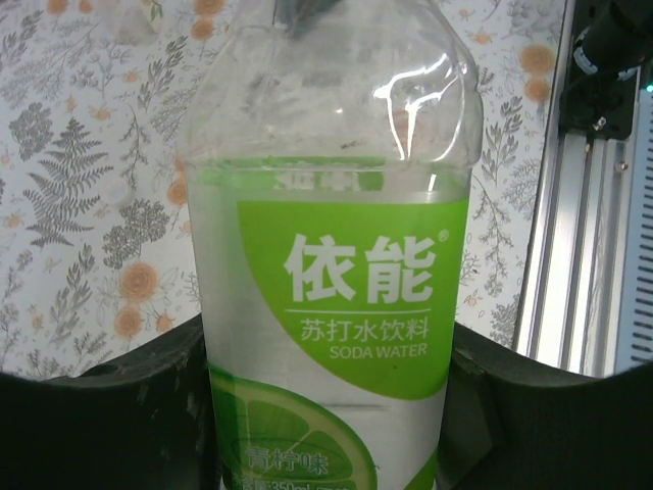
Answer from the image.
Q: Grasp planning: width of the small white cap? Use a full sentence.
A: The estimated width of the small white cap is 32 millimetres.
Q: Next: the small white cap or the bottle at pixel (330, 137), which is closer to the camera? Use a full sentence.
A: The small white cap and the bottle at pixel (330, 137) differ in depth, and the closer of them is the bottle.
